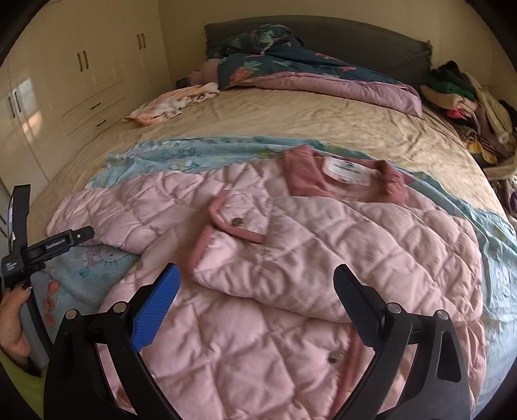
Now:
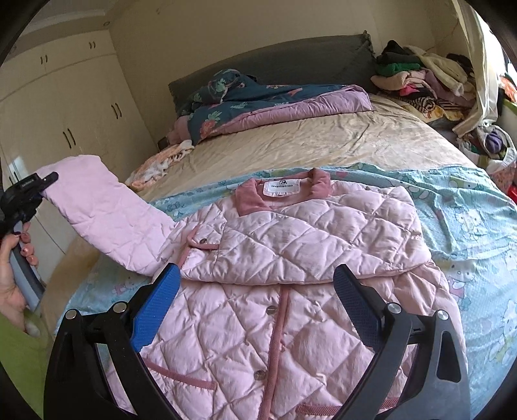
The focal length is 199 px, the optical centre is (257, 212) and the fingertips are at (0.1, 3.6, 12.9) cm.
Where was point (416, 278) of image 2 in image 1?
[471, 333]
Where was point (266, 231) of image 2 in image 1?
[342, 235]
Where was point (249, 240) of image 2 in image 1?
[318, 244]
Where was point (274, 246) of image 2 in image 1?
[354, 264]
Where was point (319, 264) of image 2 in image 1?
[407, 304]
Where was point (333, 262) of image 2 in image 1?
[419, 303]
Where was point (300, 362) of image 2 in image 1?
out of view
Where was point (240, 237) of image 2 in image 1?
[303, 235]
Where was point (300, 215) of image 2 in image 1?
[384, 222]
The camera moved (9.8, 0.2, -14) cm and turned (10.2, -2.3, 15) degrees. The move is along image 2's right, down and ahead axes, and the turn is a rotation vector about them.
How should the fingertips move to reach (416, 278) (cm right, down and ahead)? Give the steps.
Match in image 1: (471, 333)
Lens distortion: too large to triangulate
Depth ≈ 20.6 cm
Right of the camera ≈ 23.0 cm
Down from the camera ≈ 9.6 cm
From the fingertips = (right, down, depth) - fingertips = (23.0, 9.6, 20.6) - (0.1, 3.6, 12.9) = (22.9, 6.0, 7.7) cm
Between the fingers? no
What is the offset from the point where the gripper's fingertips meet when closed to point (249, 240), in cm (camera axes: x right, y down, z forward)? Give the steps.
Match in image 1: (318, 244)
Lens distortion: small
Without the rotation = (318, 244) rotated by (-10.2, 2.3, -15) degrees = (341, 263)
Disparity in x = 341 - 249 = 92 px
Pixels from centre = 341 - 257 = 84 px
Depth = (focal length * move right - pixels from centre * move ahead) / disparity = (199 * 9.8 - 84 * (-14)) / 92 = (1950.2 - (-1176)) / 92 = 3126.2 / 92 = 34.0 cm
Right of the camera = (x - centre x) * depth / focal length = (249 - 257) * 34.0 / 199 = -1.4 cm
Down from the camera = (y - centre y) * depth / focal length = (240 - 212) * 34.0 / 199 = 4.8 cm
From the fingertips = (right, down, depth) - fingertips = (-1.4, 4.8, 34.0) - (0.1, 3.6, 12.9) = (-1.5, 1.2, 21.1) cm
Between the fingers? no
